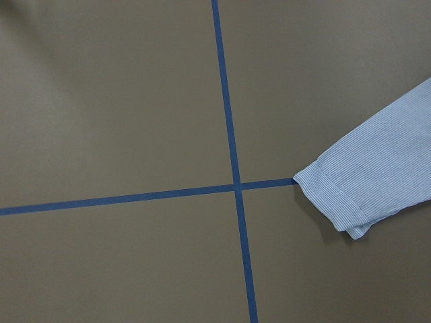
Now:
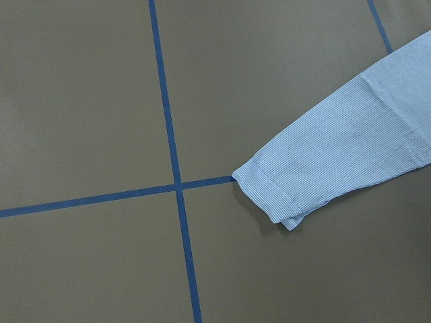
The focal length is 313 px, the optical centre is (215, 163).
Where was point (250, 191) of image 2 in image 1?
[312, 195]
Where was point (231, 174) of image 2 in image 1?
[292, 177]
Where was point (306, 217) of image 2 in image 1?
[372, 226]
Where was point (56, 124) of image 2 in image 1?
[120, 120]
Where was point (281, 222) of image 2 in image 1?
[346, 230]
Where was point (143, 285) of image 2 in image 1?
[200, 285]
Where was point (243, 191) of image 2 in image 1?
[305, 195]
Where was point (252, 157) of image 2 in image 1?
[315, 159]
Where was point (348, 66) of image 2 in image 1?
[424, 64]
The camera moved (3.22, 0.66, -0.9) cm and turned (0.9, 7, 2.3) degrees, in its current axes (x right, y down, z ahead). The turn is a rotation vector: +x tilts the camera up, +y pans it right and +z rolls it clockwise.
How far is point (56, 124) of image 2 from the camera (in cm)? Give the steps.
Same point in image 1: (120, 120)
Lens distortion: small
Without the rotation = (120, 120) rotated by (-0.9, -7, -2.3) degrees = (75, 128)
Shift in x = 75 - 56 = 19 px
Pixels from centre = 75 - 215 = -140 px
Depth = (focal length * move right - pixels from centre * move ahead) / shift = (313 * 3.22 - (-140) * (-0.9)) / 19 = (1007.86 - 126) / 19 = 881.86 / 19 = 46.4 cm
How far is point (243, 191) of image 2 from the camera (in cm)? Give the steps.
Same point in image 1: (305, 195)
Lens distortion: small
Without the rotation = (305, 195) rotated by (-0.9, -7, -2.3) degrees = (266, 196)
Shift in x = 266 - 243 = 23 px
Pixels from centre = 266 - 215 = 51 px
Depth = (focal length * move right - pixels from centre * move ahead) / shift = (313 * 3.22 - 51 * (-0.9)) / 23 = (1007.86 - (-45.9)) / 23 = 1053.76 / 23 = 45.8 cm
